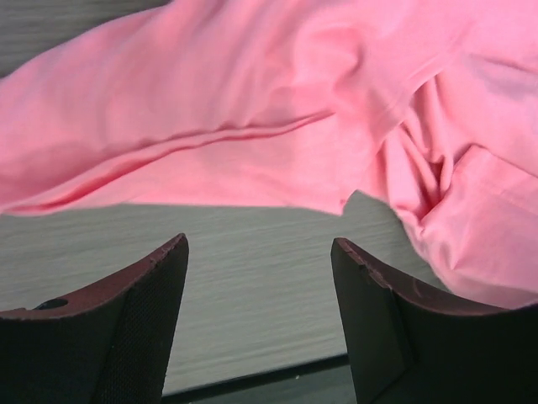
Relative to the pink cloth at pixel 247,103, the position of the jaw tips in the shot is lower.
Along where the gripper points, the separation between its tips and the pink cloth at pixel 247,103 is 0.092 metres.
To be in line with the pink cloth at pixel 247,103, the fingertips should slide 0.009 metres left.
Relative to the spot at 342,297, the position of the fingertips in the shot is higher.
